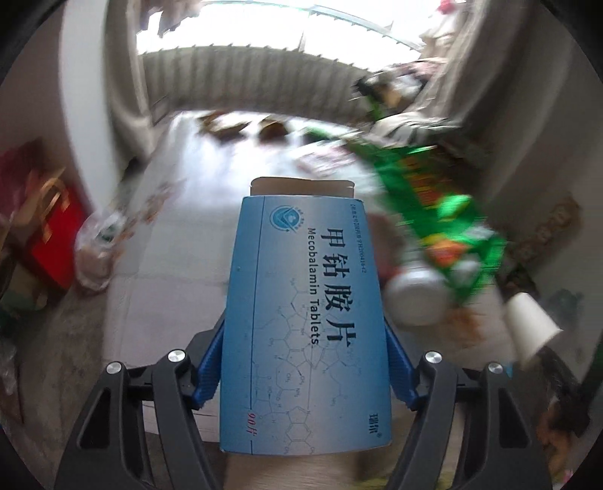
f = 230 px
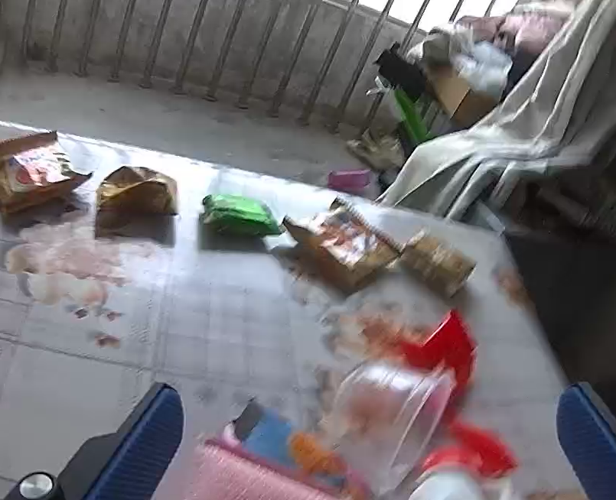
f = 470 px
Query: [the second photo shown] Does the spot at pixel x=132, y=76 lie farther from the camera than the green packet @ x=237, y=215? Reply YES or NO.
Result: YES.
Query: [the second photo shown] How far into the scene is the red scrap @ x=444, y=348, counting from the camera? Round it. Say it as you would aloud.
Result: Thirty-nine centimetres.
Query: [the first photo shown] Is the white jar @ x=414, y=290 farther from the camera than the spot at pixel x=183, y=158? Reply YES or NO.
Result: NO.
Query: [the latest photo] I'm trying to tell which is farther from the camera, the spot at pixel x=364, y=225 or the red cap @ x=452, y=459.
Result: The spot at pixel x=364, y=225.
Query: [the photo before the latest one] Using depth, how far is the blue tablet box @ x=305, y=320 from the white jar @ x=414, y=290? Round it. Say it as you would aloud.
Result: Sixteen centimetres.
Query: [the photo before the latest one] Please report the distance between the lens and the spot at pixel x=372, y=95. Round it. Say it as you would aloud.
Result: One hundred thirty-three centimetres.
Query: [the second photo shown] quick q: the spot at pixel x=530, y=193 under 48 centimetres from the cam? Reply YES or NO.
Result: NO.
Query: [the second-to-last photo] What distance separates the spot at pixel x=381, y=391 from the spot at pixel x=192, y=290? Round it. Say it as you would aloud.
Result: Twenty-one centimetres.
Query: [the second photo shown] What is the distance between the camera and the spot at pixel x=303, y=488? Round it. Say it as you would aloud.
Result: Twenty-two centimetres.
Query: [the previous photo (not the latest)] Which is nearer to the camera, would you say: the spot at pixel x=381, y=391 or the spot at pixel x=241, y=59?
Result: The spot at pixel x=381, y=391.
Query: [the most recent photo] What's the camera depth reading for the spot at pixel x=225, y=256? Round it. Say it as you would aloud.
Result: Forty-three centimetres.
